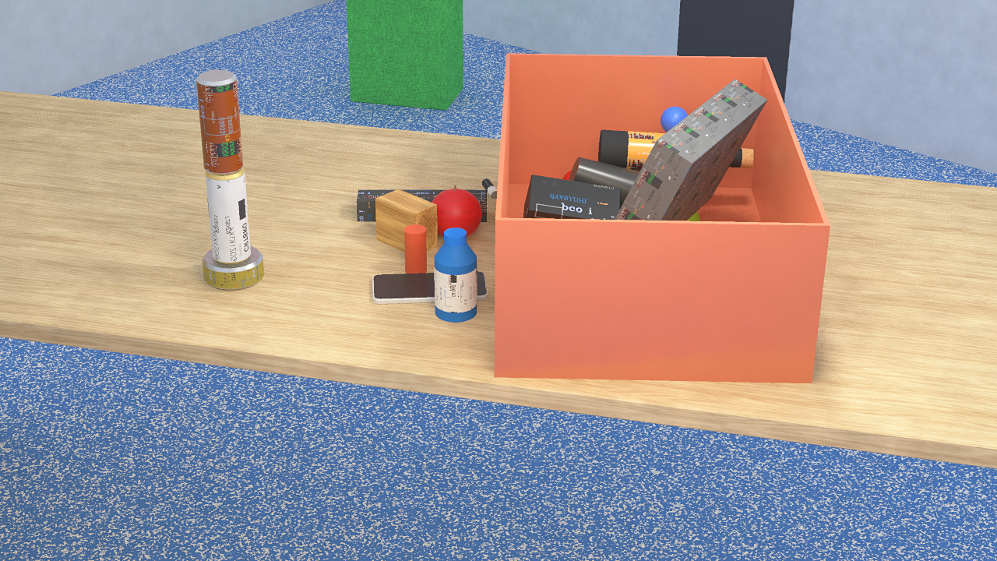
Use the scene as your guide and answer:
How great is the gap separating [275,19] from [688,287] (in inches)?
157.88

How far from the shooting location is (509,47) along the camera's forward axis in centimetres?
540.3

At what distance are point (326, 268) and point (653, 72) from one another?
1.959 feet

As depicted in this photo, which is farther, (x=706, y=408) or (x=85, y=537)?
(x=85, y=537)

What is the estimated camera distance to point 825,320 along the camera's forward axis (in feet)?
6.89

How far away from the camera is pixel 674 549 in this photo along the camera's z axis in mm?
2892

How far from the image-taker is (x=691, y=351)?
1938 millimetres

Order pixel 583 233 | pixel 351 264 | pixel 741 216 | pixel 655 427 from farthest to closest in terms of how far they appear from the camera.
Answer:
pixel 655 427 > pixel 741 216 > pixel 351 264 > pixel 583 233

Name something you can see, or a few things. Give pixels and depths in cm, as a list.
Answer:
- battery (490, 188): 244.7 cm
- ball (672, 118): 233.9 cm

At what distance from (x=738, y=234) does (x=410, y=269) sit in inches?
21.18

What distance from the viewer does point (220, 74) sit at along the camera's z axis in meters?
2.06

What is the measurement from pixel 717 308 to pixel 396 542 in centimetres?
118.8

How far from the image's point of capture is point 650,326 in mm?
1923

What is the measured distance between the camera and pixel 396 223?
226.3 centimetres

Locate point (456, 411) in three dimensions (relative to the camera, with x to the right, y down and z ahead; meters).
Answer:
(-0.091, 0.280, 3.311)

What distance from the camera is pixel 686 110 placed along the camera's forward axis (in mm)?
2421

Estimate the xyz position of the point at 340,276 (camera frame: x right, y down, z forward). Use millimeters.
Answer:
(-224, -6, 2206)
